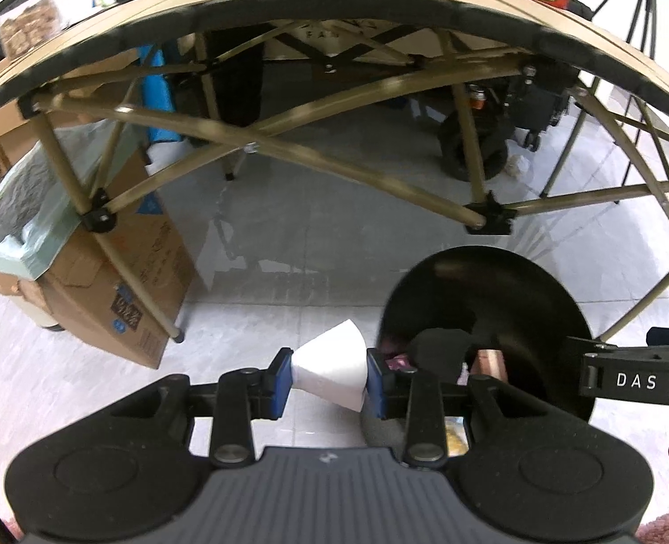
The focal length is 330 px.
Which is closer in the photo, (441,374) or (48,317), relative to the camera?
(441,374)

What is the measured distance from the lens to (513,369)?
37.2cm

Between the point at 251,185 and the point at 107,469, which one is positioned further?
the point at 251,185

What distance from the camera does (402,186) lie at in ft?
0.806

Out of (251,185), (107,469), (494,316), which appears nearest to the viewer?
(107,469)

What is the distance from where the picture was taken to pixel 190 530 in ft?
0.118

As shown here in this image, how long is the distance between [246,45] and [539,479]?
2.180ft

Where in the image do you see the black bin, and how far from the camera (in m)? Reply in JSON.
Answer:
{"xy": [533, 297], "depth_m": 0.313}

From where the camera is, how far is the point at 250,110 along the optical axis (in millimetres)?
719

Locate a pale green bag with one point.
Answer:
[26,230]

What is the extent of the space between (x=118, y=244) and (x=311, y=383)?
35.9cm

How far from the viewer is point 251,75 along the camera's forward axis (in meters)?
0.618

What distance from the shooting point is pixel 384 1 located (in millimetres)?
81

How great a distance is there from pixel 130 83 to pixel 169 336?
0.691 metres

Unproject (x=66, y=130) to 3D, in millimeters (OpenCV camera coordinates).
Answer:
(-417, -223, 357)

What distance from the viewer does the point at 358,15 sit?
85 millimetres

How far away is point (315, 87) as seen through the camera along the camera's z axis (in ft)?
3.526

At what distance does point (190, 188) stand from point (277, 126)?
2.106ft

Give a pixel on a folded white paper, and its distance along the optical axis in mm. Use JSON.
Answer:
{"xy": [332, 371], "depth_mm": 142}

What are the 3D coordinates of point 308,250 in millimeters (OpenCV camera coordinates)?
(-52, -42, 649)

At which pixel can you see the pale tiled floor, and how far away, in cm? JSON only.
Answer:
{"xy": [288, 253], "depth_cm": 64.4}
